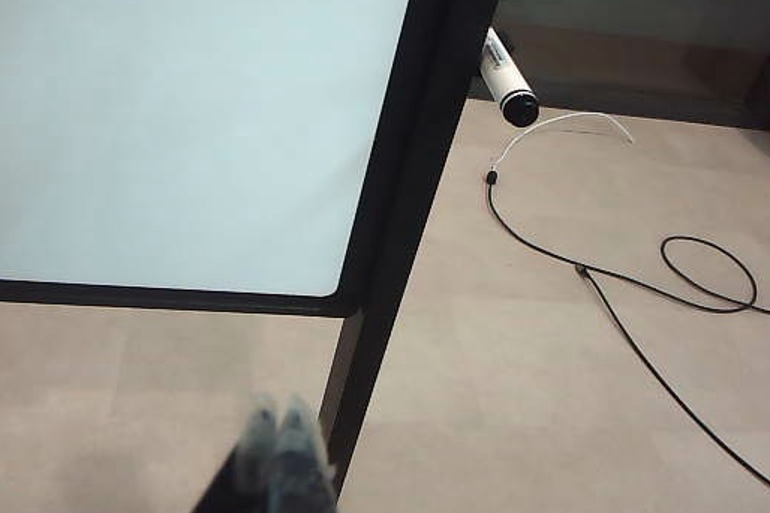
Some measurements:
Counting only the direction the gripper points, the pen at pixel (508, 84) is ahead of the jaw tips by 21 centimeters.
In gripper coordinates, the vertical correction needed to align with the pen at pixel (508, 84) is 5 centimeters down.
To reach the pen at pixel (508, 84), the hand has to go right.
